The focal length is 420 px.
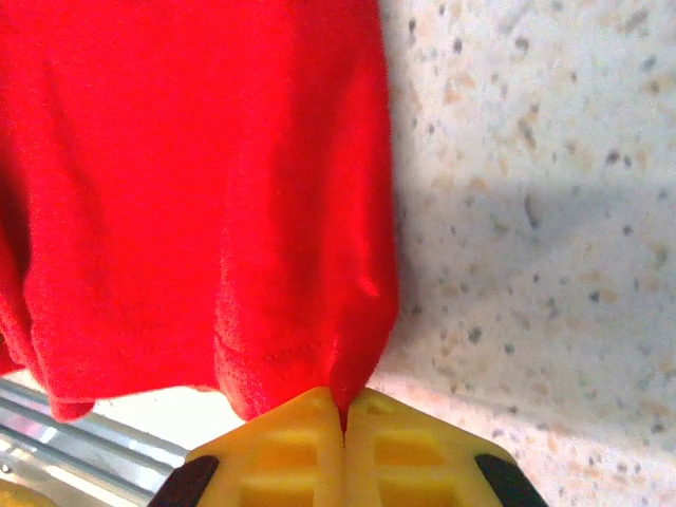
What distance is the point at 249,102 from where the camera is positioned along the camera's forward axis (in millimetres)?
79

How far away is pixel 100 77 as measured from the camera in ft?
0.305

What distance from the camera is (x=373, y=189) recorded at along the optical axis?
0.080 meters

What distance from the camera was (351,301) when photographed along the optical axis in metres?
0.088

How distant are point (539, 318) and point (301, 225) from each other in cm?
5.1

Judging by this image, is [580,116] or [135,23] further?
[135,23]

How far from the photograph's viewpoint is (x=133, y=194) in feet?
0.335

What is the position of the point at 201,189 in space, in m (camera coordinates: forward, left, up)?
(0.095, 0.032, 0.016)

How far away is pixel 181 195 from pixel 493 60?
72 mm

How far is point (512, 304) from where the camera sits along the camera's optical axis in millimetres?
83

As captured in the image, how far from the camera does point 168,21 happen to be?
8.3cm

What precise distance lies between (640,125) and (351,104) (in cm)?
4.6

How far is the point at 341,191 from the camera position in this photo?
0.082 meters

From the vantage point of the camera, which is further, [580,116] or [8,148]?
[8,148]

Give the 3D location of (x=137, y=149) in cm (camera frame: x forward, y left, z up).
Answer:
(9.7, 4.8, 2.6)

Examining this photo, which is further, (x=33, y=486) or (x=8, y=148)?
(x=33, y=486)

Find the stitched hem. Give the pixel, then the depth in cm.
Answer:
[285,354], 9.1 cm

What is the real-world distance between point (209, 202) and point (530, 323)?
0.244 ft
